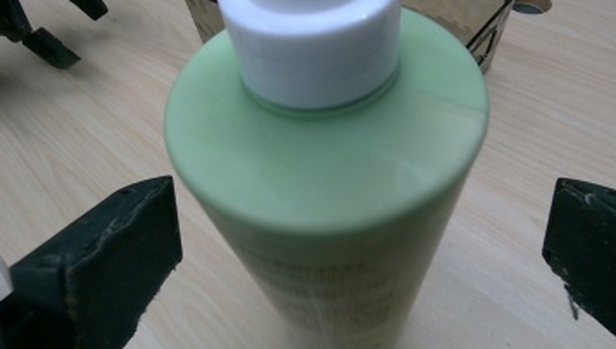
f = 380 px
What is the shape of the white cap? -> The white cap is roughly cylindrical.
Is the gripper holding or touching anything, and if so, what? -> The gripper does not appear to be holding or touching anything, as its jaws are open.
depth of the surface at (x=190, y=287) relative to the bottle at (x=333, y=184), how much more
Use millimetres. Roughly is fine. Don't use digits. -> one hundred seventy-nine millimetres
I need to know if the surface at (x=408, y=6) is closer than 800 millimetres to the camera. True or false? -> true
How far are the surface at (x=568, y=25) and the surface at (x=190, y=287) from each other? Use millimetres. Roughly is fine. Don't use digits. -> four hundred thirty-two millimetres
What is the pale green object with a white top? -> It is a bottle.
What's the length of the vector from the bottle at (x=333, y=184) to the surface at (x=608, y=163)? Use millimetres. Roughly is fine. Don't use digits. -> two hundred ninety-five millimetres
